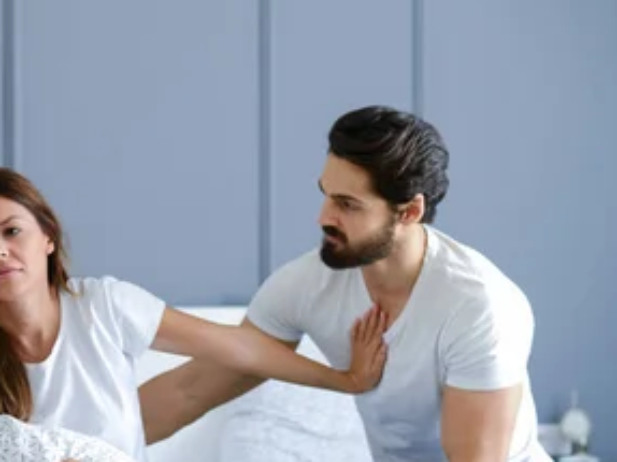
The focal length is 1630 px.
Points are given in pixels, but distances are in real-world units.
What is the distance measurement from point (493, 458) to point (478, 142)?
177cm

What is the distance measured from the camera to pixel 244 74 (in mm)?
3883

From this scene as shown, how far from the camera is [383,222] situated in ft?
8.09

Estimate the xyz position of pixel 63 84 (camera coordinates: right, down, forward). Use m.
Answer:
(-0.56, -0.34, 3.74)

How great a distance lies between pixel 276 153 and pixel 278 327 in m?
1.24

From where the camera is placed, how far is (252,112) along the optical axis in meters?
3.89

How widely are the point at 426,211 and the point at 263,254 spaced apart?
1.40 meters

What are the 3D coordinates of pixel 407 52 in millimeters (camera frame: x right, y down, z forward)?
(242, -437, 4018)

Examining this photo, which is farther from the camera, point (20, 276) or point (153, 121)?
point (153, 121)

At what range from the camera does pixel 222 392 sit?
9.02 feet

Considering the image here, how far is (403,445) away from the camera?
101 inches

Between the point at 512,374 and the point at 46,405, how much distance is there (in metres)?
0.69

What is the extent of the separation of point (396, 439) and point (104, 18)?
1.58 m

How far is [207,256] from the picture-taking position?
3.85 metres

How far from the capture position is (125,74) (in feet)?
12.4

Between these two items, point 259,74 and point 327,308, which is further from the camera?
point 259,74

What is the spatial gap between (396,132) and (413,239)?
183 mm

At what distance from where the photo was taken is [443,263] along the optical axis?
2.54 metres

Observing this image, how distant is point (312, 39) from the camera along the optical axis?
394 centimetres

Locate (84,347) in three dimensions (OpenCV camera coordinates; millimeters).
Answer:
(-334, 174, 2429)

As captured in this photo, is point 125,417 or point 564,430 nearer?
point 125,417
